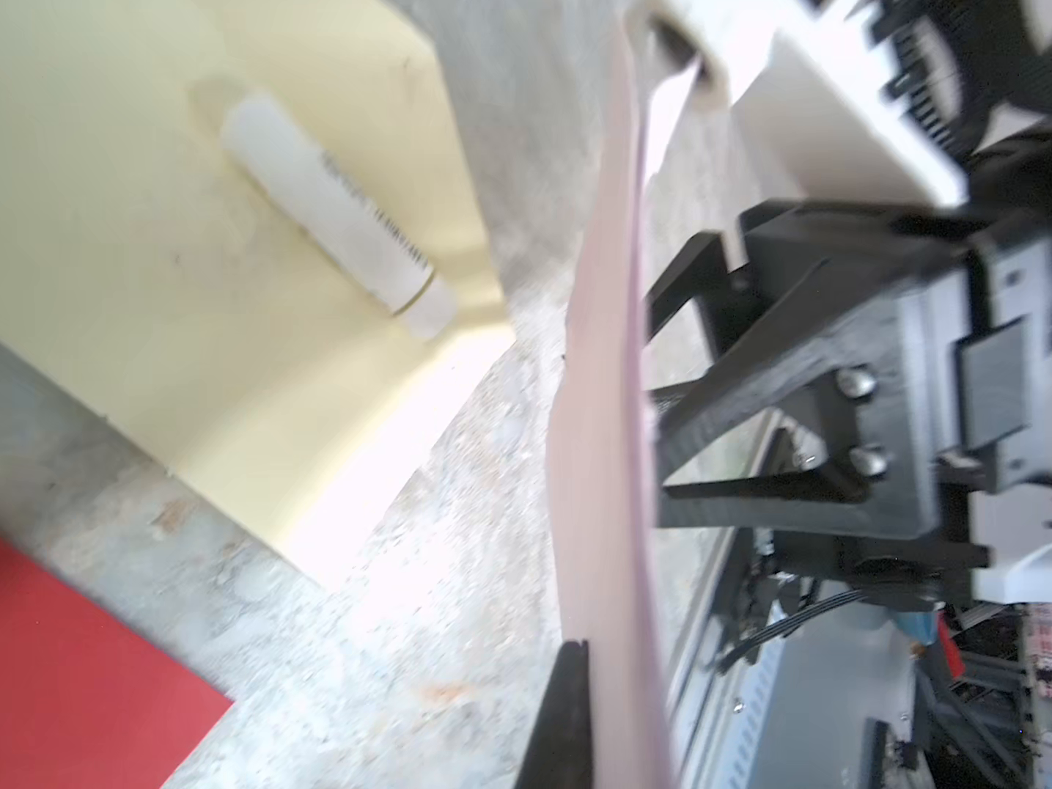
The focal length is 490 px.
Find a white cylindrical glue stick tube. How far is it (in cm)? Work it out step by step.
Position in the image: (292, 166)
Opposite edges: (314, 240), (362, 192)
Size in the image = √((362 - 314)² + (240 - 192)²) = 68 px
True size ≈ 2.4 cm
Distance from the camera = focal length · true size / size in the image = 490 · 2.4 / 68 = 17.3 cm
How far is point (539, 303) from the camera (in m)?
0.273
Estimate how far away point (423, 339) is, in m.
0.214
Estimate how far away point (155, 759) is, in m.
0.140
